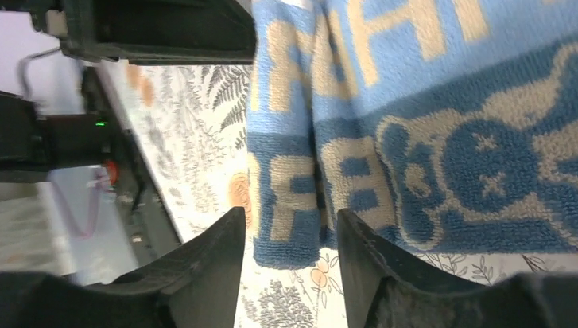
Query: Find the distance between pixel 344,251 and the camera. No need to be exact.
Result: 0.12 metres
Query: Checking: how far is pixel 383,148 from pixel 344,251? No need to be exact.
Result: 0.05 metres
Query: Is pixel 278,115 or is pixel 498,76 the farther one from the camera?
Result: pixel 278,115
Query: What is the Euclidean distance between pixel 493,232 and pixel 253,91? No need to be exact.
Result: 0.11 metres
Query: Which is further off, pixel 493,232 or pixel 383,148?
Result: pixel 383,148
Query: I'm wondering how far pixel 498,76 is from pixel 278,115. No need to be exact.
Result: 0.09 metres
